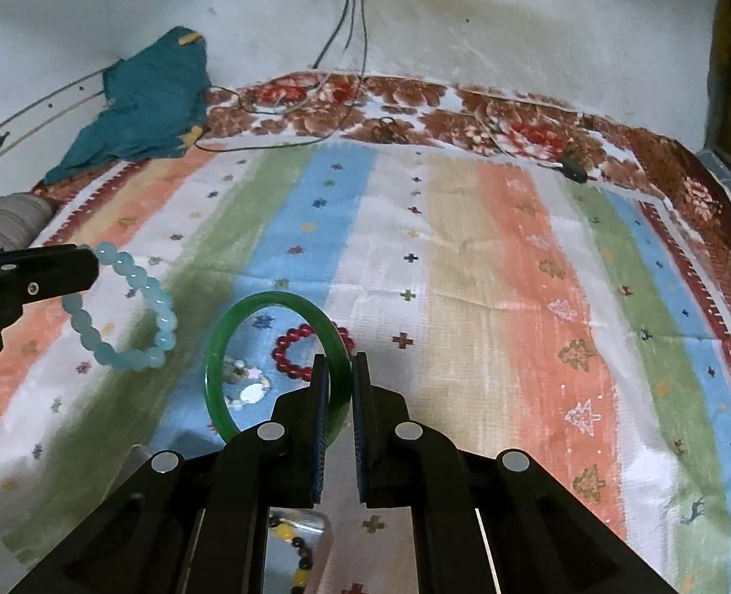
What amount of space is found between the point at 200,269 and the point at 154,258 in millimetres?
82

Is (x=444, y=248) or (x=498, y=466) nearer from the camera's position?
(x=498, y=466)

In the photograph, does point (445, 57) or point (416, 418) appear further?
point (445, 57)

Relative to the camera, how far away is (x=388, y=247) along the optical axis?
42.1cm

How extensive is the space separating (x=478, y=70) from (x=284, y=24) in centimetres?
56.5

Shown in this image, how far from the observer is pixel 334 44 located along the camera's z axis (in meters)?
0.766

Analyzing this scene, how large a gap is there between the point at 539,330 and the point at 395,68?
818mm

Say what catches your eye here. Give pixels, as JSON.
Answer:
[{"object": "blue bracelet", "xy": [155, 290]}, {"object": "green bangle", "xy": [217, 361]}]

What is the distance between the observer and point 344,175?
0.555 m

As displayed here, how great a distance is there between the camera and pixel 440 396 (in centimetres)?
28.6

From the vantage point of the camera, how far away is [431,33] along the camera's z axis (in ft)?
2.300

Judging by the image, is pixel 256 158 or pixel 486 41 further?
pixel 486 41

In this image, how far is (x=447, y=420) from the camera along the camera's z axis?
270mm

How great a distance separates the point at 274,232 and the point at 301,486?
41.6 centimetres

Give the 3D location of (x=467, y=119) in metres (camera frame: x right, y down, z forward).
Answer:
(0.251, -0.424, 0.719)

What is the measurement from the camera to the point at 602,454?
0.237 meters

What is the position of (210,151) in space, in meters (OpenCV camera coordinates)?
(-0.336, -0.318, 0.646)

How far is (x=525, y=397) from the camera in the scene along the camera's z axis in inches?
11.18
